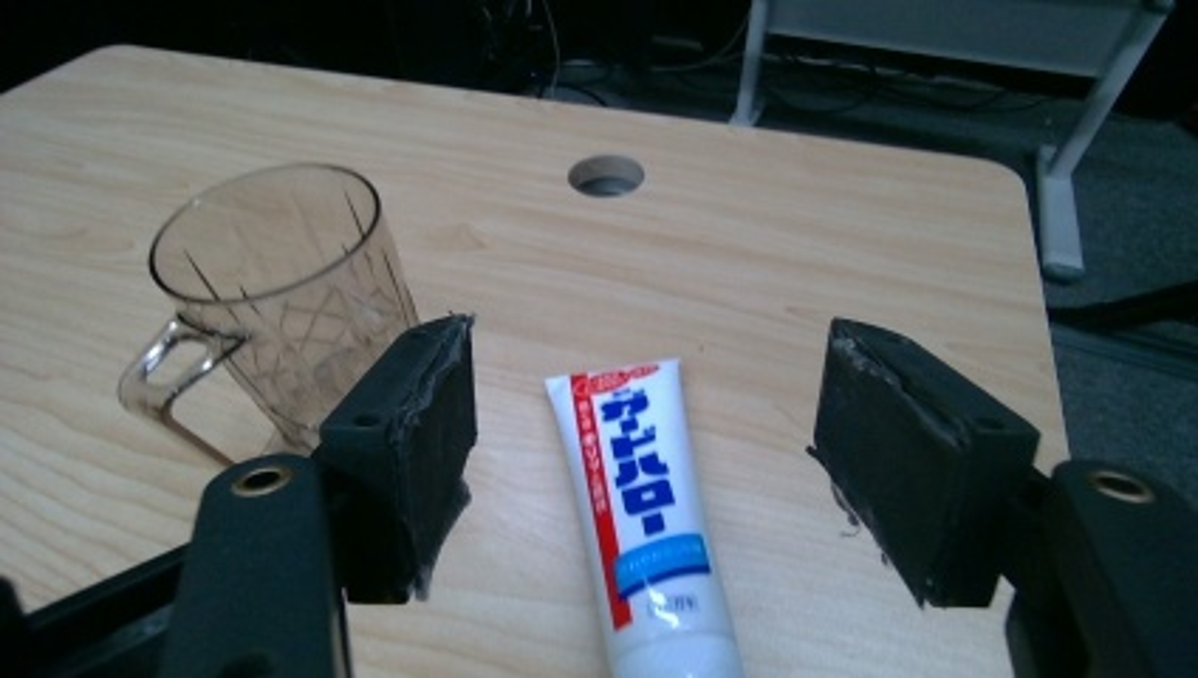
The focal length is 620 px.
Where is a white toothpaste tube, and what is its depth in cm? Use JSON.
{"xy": [617, 405], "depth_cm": 25.0}
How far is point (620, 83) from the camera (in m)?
1.800
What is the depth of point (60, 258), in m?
0.369
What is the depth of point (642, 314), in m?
0.313
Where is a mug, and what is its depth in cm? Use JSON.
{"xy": [255, 247], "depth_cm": 24.8}
